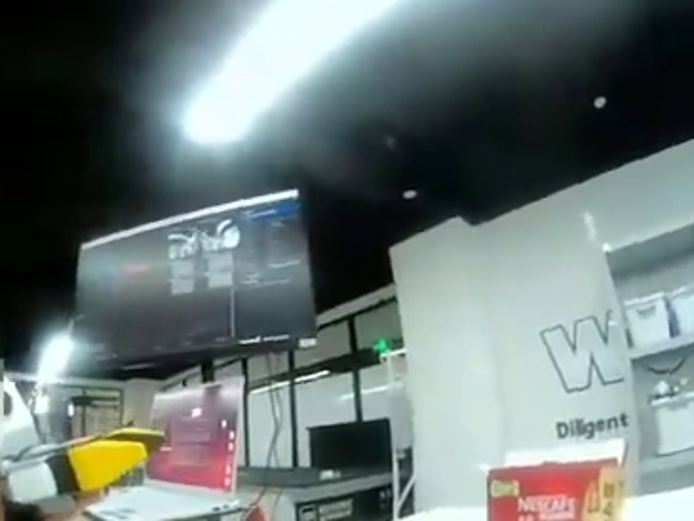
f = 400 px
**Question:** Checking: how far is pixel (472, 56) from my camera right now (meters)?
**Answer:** 1.975 m or so.

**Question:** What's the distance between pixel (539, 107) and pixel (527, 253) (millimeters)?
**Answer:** Around 1106 mm, point to point.

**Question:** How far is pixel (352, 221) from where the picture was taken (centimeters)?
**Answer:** Close to 316.7 cm.

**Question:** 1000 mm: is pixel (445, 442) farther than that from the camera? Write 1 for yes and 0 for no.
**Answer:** 1

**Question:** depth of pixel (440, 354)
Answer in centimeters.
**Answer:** Estimated at 288.3 cm.

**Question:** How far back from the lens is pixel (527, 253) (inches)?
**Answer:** Estimated at 113.2 in.

